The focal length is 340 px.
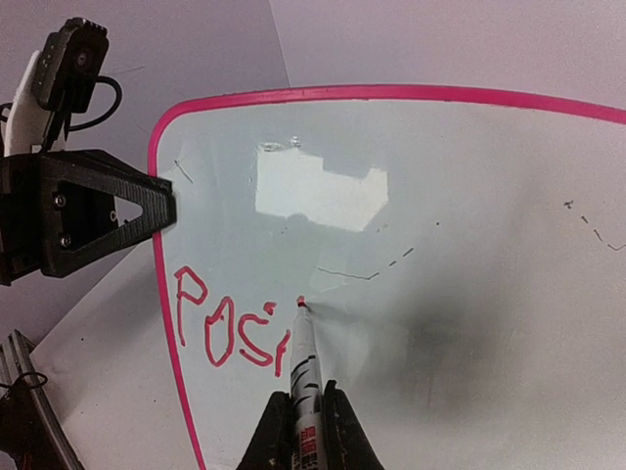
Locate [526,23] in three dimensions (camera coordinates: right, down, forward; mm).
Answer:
(320, -305, 349)

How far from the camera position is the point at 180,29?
0.48 metres

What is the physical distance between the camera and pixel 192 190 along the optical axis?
0.15 m

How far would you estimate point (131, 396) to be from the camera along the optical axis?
0.34m

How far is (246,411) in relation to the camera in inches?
6.71

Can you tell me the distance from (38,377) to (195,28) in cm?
63.2

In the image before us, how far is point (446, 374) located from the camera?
0.430ft

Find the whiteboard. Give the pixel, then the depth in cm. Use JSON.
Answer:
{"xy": [469, 215], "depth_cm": 11.6}

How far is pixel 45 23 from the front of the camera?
309mm

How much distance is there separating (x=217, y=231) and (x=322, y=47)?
1.954 feet

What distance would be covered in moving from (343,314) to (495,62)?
0.50 m

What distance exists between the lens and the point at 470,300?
0.12 m

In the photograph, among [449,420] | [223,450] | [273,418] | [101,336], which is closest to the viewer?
[273,418]

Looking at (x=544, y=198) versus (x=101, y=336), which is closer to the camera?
(x=544, y=198)

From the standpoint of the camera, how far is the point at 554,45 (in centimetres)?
34.1

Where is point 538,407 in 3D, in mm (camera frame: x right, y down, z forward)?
(111, 82, 119)

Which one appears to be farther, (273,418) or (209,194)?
(209,194)

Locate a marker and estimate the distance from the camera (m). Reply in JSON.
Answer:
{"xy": [303, 357], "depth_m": 0.105}

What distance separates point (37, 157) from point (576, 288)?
0.848 ft
